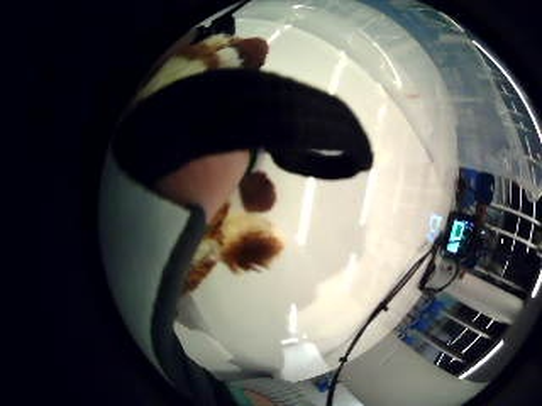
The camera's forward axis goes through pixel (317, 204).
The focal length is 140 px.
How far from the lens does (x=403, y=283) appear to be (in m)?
0.18
